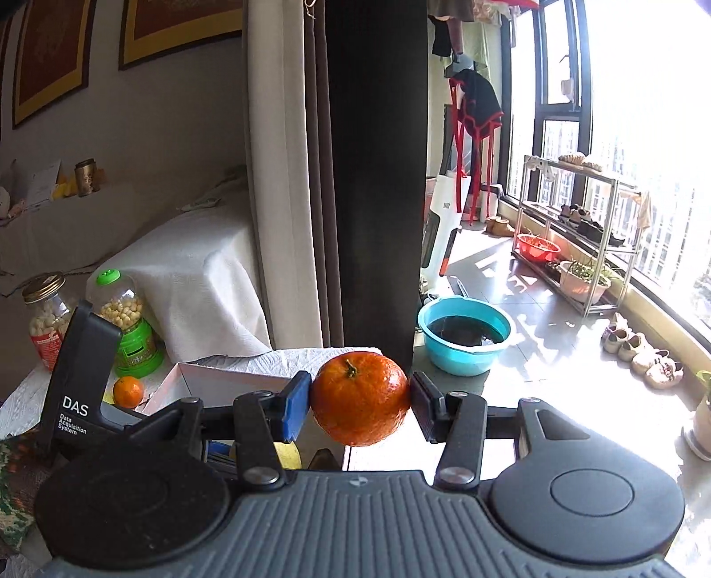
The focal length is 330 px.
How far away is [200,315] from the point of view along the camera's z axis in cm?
39.5

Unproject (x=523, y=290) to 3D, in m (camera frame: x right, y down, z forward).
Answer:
(0.986, -0.054, 1.819)

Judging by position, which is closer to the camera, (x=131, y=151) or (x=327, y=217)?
(x=327, y=217)

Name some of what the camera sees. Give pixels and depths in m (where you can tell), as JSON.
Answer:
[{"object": "green candy dispenser", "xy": [129, 329], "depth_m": 0.375}, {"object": "blue basin", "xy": [465, 336], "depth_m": 1.336}, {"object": "shoe rack", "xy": [578, 249], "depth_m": 1.925}, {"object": "glass jar", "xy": [47, 316]}, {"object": "orange tangerine", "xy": [360, 398], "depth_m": 0.112}]

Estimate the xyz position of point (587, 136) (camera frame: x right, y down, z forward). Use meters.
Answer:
(1.620, -1.152, 1.719)

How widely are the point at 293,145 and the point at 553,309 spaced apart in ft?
5.455

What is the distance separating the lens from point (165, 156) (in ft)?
3.470

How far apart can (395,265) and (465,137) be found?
0.737 meters

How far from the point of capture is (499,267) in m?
2.117

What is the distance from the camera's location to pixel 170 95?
0.966 m

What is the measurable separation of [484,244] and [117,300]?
260.7 cm

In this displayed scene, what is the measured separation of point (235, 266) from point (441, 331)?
3.398 feet

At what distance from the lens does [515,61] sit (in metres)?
2.264

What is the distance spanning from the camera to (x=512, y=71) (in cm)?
246.4

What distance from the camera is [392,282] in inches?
41.50

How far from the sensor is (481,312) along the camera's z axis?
4.426ft

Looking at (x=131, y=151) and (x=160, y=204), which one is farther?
(x=131, y=151)

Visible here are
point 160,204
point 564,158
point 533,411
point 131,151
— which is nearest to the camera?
point 533,411
